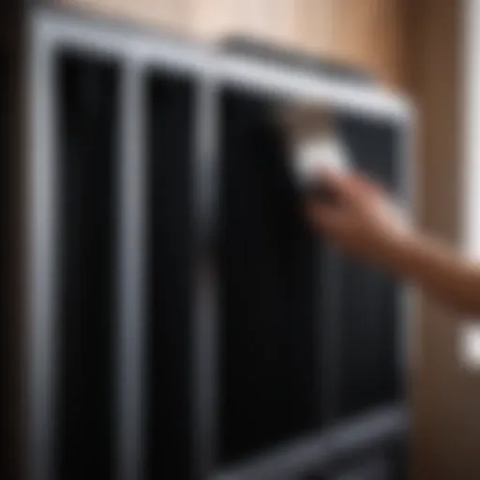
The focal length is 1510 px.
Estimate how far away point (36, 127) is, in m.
1.922
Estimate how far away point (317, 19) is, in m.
2.964
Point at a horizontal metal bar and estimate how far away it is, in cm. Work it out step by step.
Position in the image: (216, 64)
Edges: (33, 19), (410, 112)
Size in pixels = sqrt((410 - 33)**2 + (112 - 19)**2) = 388 px
True size ~ 57.0 cm
Distance from the camera = focal length * true size / size in pixels = 1510 * 57.0 / 388 = 221.8 cm
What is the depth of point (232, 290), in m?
2.279
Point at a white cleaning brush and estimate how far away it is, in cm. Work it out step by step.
Position in the image: (313, 148)
Edges: (303, 107), (326, 199)
Size in pixels = sqrt((326 - 303)**2 + (199 - 107)**2) = 95 px
True size ~ 15.1 cm
Distance from the camera = focal length * true size / size in pixels = 1510 * 15.1 / 95 = 240.0 cm
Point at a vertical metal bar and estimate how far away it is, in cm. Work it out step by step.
Position in the image: (409, 292)
Edges: (406, 393), (412, 117)
Size in pixels = sqrt((412 - 406)**2 + (393 - 117)**2) = 276 px
True size ~ 50.6 cm
Distance from the camera = focal length * true size / size in pixels = 1510 * 50.6 / 276 = 276.8 cm
